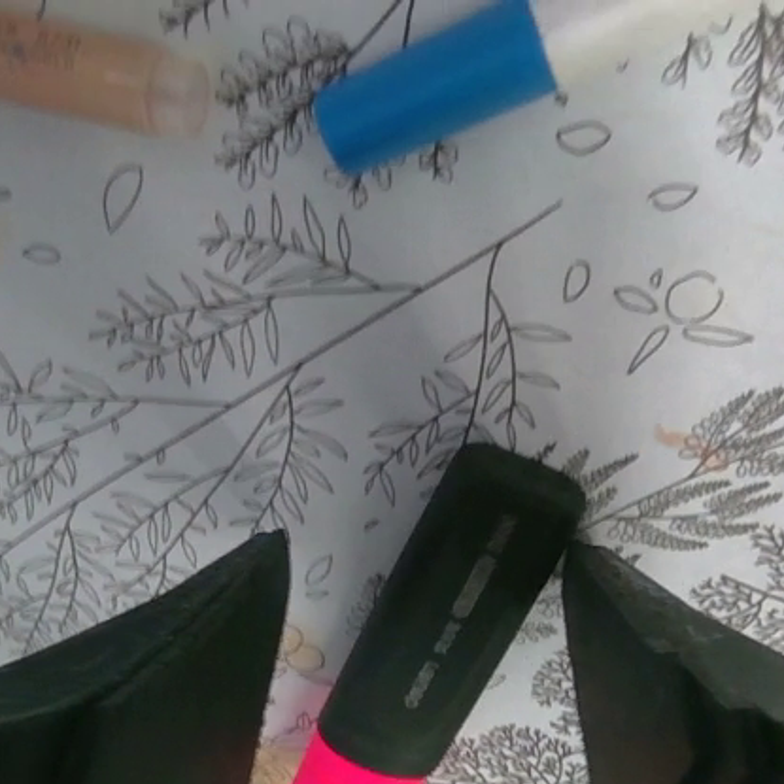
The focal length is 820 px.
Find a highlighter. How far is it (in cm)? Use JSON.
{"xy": [495, 528], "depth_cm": 14.1}
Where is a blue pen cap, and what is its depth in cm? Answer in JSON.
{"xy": [469, 74], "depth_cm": 9.9}
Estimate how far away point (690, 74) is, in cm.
10.6
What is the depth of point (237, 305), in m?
0.131
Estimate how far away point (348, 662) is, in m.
0.164
